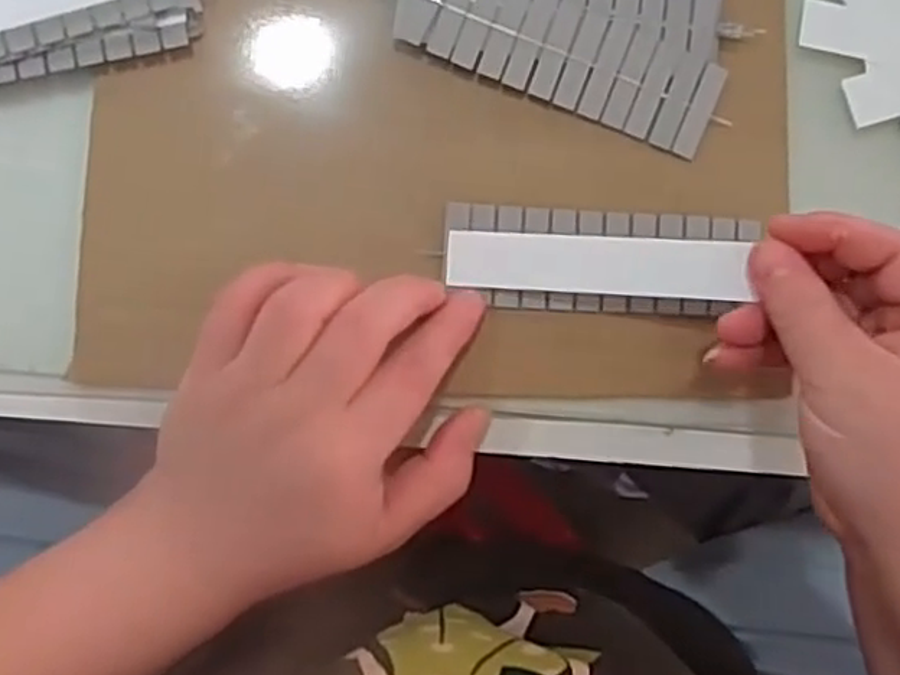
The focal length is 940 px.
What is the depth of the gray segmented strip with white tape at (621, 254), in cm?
36.5
